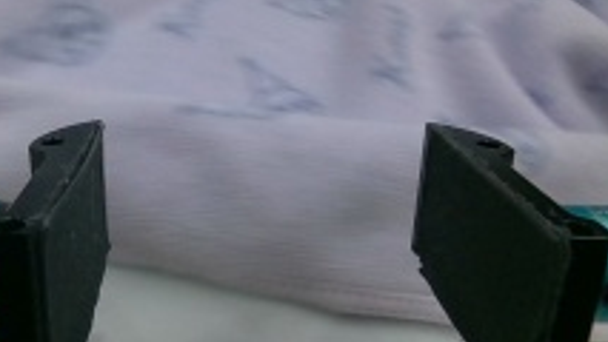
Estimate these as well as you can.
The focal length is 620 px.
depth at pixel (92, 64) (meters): 0.155
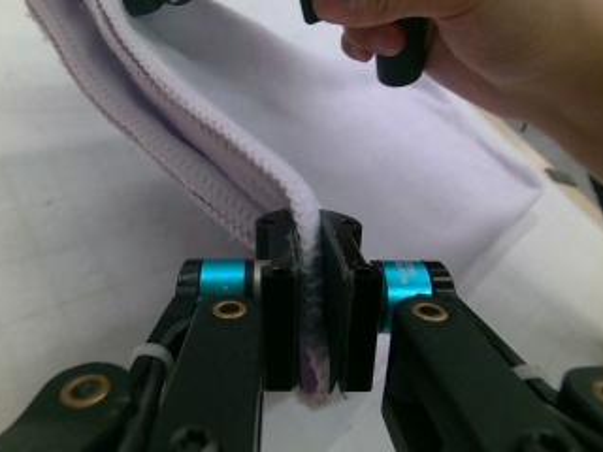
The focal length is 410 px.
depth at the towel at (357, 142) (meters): 0.312
